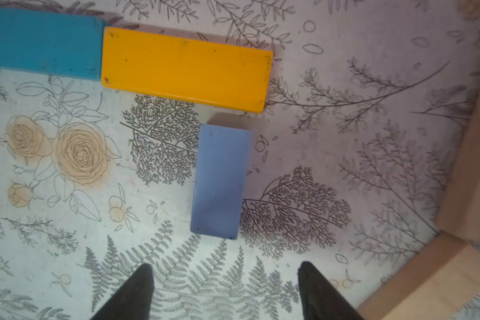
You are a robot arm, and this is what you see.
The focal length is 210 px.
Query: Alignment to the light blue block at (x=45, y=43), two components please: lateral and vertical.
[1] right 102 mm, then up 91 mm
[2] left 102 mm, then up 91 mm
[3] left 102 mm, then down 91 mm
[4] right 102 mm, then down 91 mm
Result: 2
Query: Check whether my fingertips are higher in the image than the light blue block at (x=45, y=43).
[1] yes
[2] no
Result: 2
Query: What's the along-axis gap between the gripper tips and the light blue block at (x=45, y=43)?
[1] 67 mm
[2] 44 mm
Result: 1
